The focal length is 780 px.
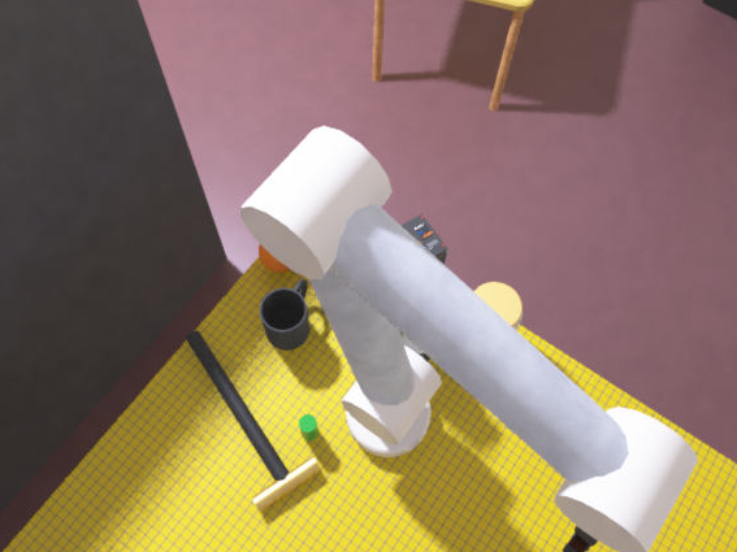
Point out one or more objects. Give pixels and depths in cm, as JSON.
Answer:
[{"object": "mug", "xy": [286, 316], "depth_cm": 133.1}, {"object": "hammer", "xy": [252, 430], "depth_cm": 122.9}]

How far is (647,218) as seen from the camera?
227.5 centimetres

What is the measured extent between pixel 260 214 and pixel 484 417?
0.681m

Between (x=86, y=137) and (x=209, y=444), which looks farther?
(x=86, y=137)

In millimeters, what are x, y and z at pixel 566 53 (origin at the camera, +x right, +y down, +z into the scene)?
(642, -721, 2521)

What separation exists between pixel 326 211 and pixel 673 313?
1.696 meters

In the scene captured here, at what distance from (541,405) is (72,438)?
5.141 feet

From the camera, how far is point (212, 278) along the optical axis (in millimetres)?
2176

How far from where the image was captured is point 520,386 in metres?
0.748

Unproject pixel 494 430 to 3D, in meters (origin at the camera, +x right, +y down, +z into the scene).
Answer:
(0.204, 0.250, 1.260)

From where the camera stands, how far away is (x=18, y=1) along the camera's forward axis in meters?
1.092

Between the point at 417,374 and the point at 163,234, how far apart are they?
0.923 metres

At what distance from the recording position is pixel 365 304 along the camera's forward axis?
0.867 meters

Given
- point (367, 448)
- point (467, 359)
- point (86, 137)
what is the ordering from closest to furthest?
point (467, 359) → point (367, 448) → point (86, 137)

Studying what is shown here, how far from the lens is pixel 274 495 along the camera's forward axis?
46.83 inches

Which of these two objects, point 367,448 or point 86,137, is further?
point 86,137

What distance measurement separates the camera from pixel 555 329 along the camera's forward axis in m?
2.130

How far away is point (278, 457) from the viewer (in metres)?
1.218
